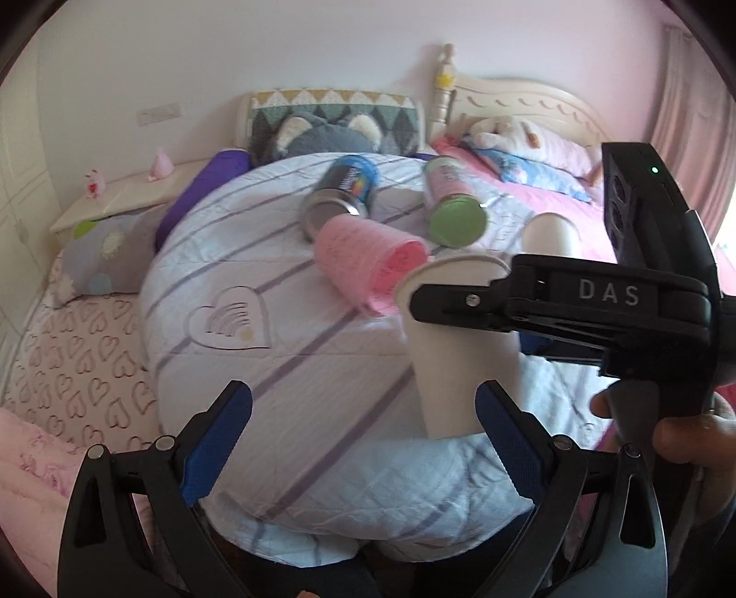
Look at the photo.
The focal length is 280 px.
more distant of the surface at (503, 81) / the surface at (372, 373) ... The surface at (503, 81)
spatial distance the surface at (306, 523) to the surface at (503, 81) ... 163 cm
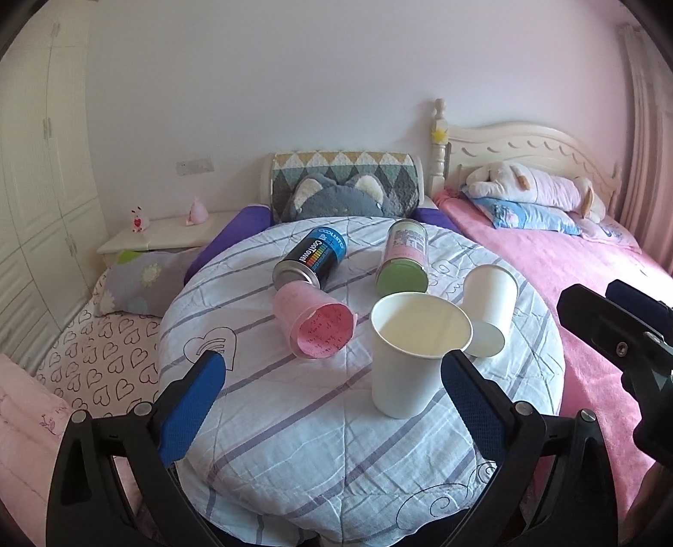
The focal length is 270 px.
more distant of the surface at (404, 66) / the surface at (233, 216) ... The surface at (233, 216)
spatial distance the surface at (404, 66) to the surface at (329, 432) ... 145 cm
